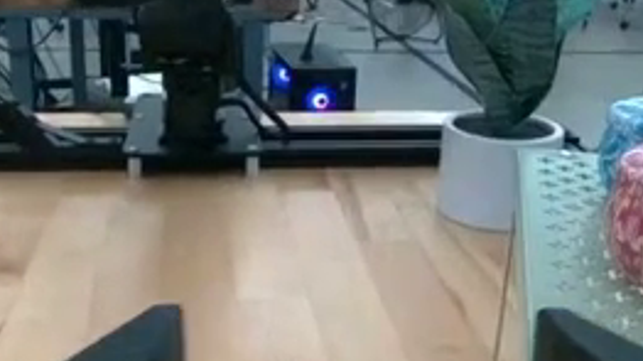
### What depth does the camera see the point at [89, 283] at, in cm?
~52.2 cm

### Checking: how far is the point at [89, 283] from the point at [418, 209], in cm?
~28.0 cm

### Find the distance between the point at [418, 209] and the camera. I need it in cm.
~66.9 cm

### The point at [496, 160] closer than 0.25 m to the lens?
No

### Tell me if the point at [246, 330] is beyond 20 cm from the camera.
Yes

